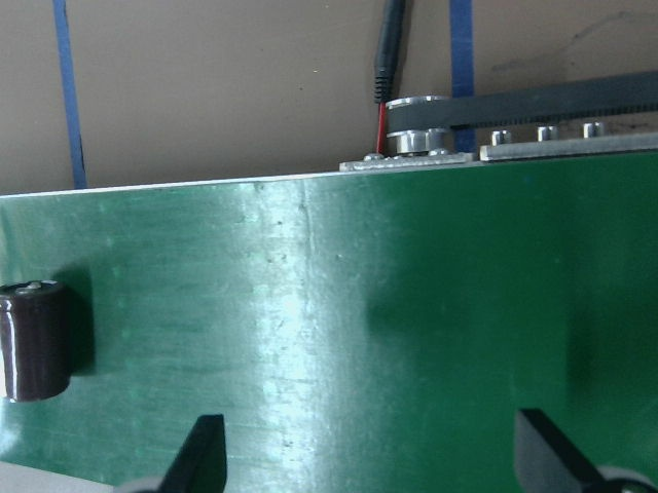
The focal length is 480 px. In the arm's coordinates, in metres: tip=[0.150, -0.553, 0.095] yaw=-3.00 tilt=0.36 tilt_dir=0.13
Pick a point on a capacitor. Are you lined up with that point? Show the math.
Capacitor: at (35, 365)
Going straight down, the gripper lands at: (387, 391)
Error right in the picture ≈ -0.167 m
Error up in the picture ≈ -0.001 m
Picture right, in the arm's axes = (cos(yaw), sin(yaw)) = (cos(-3.00), sin(-3.00)) = (-0.990, -0.141)
Picture up, in the arm's axes = (-sin(yaw), cos(yaw)) = (0.141, -0.990)
Move = error right × picture right + error up × picture up = -0.167 × (-0.990, -0.141) + (-0.001) × (0.141, -0.990) = (0.165, 0.025) m
New position = tip + move = (0.150, -0.553) + (0.165, 0.025) = (0.315, -0.528) m
Length of the move = √(0.165² + 0.025²) = 0.167 m
Lined up (within 0.02 m)? 0.167 ≥ 0.02, so no
